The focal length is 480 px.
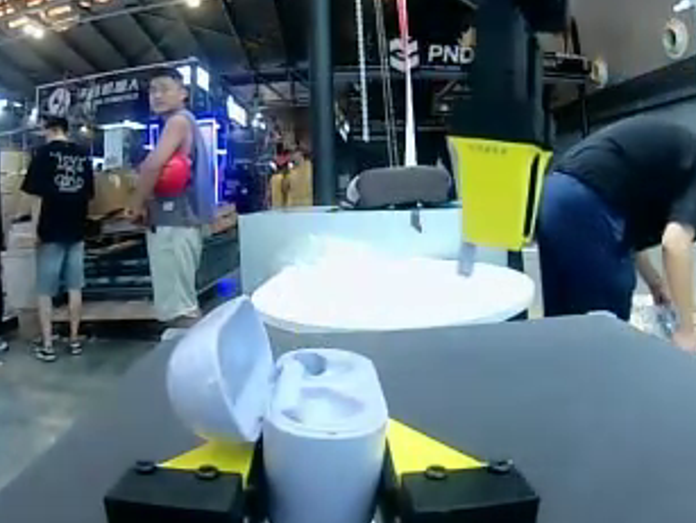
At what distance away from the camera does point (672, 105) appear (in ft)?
10.590

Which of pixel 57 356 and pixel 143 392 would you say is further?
pixel 57 356

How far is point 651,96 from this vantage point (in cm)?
342.6

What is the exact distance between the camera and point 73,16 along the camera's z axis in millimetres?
4698

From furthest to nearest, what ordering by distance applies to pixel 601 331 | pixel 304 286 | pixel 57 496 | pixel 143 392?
1. pixel 304 286
2. pixel 601 331
3. pixel 143 392
4. pixel 57 496

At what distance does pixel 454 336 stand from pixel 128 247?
267.9 centimetres

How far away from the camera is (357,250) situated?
1417mm

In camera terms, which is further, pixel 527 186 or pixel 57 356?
pixel 57 356

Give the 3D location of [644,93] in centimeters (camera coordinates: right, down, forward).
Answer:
(270.0, -146.9, 350.6)

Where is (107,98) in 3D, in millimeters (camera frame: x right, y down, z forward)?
(-2831, -1925, 4904)

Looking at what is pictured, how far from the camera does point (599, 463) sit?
29.0 centimetres

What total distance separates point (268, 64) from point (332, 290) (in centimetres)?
535.6

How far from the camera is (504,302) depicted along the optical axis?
0.875 m

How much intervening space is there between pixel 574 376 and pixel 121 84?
5.747 m

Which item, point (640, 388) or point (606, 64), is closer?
point (640, 388)

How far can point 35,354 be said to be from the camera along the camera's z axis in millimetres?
2402

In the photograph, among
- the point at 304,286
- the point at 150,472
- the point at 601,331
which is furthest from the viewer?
the point at 304,286

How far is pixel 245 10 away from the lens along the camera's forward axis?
5334 millimetres

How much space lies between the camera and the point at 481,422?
38.0 cm

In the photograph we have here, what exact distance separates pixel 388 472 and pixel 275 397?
0.096 feet

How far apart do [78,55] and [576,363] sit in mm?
6668

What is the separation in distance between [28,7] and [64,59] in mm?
938

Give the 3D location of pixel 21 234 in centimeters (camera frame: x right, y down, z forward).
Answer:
(-232.3, -17.6, 283.2)
